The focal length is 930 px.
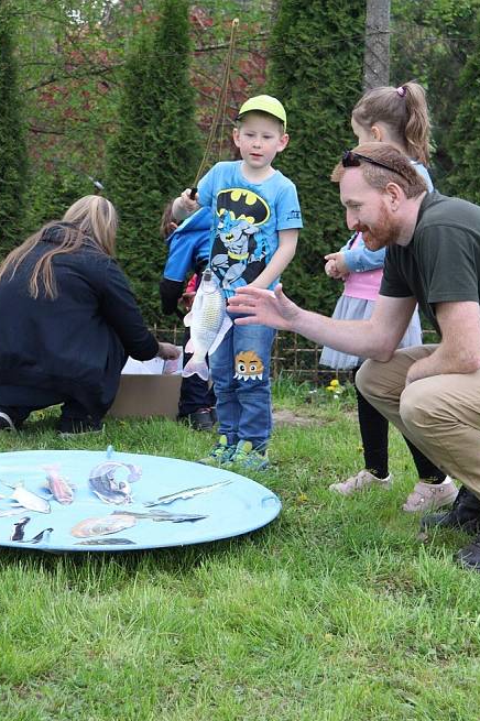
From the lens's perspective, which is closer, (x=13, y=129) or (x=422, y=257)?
(x=422, y=257)

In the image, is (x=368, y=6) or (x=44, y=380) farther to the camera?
(x=368, y=6)

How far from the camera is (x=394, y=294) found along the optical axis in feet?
10.9

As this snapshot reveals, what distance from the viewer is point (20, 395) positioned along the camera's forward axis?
4755mm

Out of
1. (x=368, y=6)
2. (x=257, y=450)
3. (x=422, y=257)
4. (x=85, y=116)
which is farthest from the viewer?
(x=85, y=116)

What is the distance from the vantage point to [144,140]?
7.11 meters

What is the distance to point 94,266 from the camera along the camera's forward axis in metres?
4.70

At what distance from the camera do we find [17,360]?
4.65 m

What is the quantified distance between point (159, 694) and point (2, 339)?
2831 mm

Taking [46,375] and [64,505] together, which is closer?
[64,505]

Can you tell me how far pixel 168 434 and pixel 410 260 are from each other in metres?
2.11

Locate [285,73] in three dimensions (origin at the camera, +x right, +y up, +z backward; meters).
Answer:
(0.34, 2.16, -6.90)

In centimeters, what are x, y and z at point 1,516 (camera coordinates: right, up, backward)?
(-81, -53, -317)

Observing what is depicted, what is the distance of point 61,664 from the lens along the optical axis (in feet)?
7.40

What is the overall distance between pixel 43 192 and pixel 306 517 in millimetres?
4814

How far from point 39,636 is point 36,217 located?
546 centimetres

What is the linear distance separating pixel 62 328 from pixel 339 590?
242 centimetres

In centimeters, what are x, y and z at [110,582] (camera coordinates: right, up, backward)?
(-38, -66, -278)

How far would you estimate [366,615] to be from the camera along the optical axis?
8.34 ft

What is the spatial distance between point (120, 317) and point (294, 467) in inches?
49.3

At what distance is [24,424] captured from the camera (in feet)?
16.8

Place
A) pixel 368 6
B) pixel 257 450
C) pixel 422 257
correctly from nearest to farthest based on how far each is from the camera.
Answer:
pixel 422 257 → pixel 257 450 → pixel 368 6

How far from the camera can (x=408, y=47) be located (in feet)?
36.9
